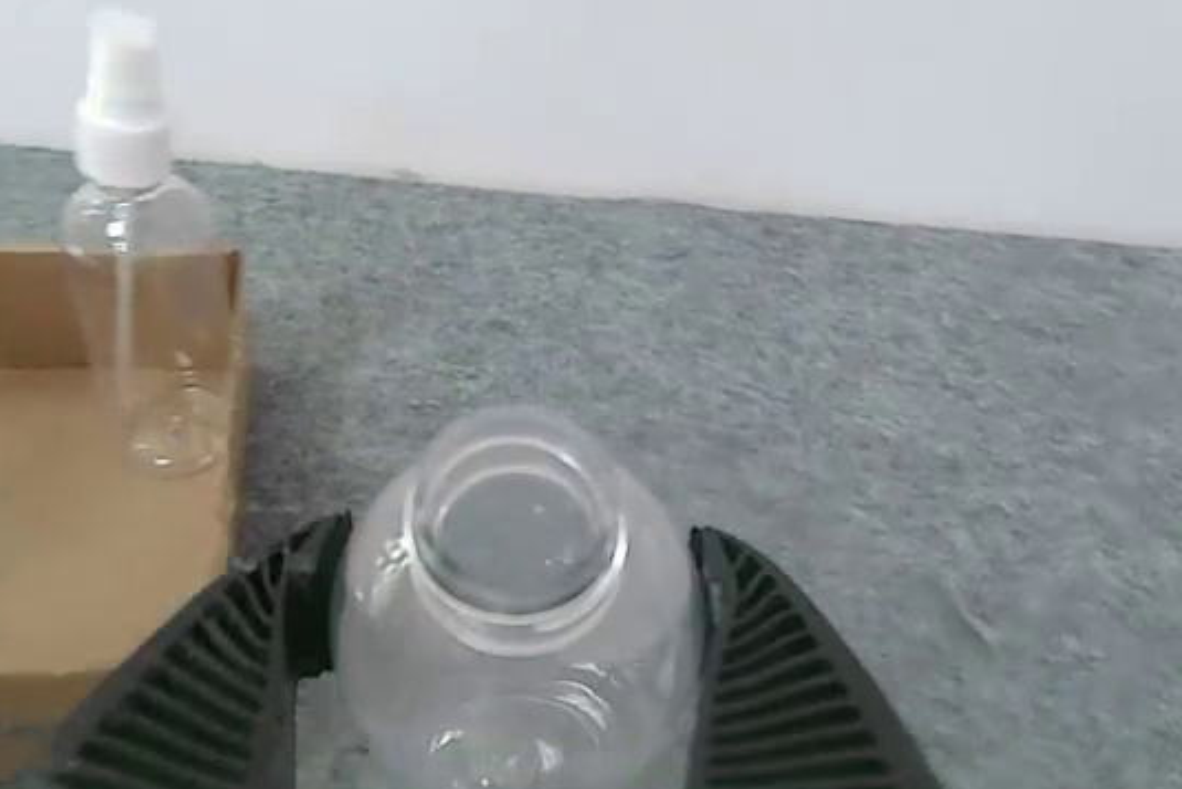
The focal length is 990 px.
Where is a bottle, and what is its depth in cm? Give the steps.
Location: (149, 266)
Opposite edges: (70, 262), (213, 223)
Apparent size = √((213 − 70)² + (262 − 223)²) = 148 px
Real size ≈ 4.3 cm
Depth = focal length × real size ÷ apparent size = 990 × 4.3 ÷ 148 = 28.8 cm
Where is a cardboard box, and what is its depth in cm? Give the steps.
Location: (65, 555)
Opposite edges: (1, 775), (14, 250)
Apparent size = √((14 − 1)² + (775 − 250)²) = 525 px
Real size ≈ 17.3 cm
Depth = focal length × real size ÷ apparent size = 990 × 17.3 ÷ 525 = 32.6 cm
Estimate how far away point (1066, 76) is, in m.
0.477
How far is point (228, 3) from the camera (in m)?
0.469
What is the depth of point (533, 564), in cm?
11.3
